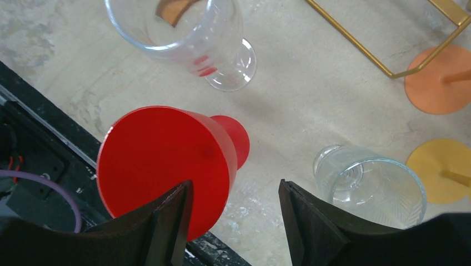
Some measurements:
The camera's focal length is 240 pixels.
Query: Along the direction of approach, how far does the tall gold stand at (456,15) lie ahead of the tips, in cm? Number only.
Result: 14.6
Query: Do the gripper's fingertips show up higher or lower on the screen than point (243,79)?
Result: lower
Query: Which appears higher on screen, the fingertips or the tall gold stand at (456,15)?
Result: the tall gold stand at (456,15)
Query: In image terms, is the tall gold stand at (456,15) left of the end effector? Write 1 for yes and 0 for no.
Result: 0
